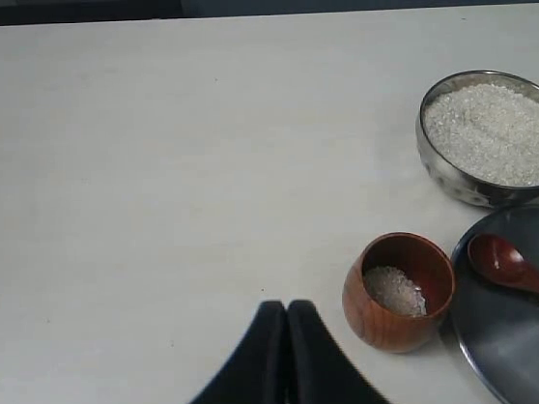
The steel bowl located at (459, 184) lies roughly 32.6 centimeters from the fingertips.
The spoon located at (496, 260) lies roughly 34.4 centimeters from the fingertips.
The brown wooden cup located at (383, 329) lies roughly 22.3 centimeters from the fingertips.
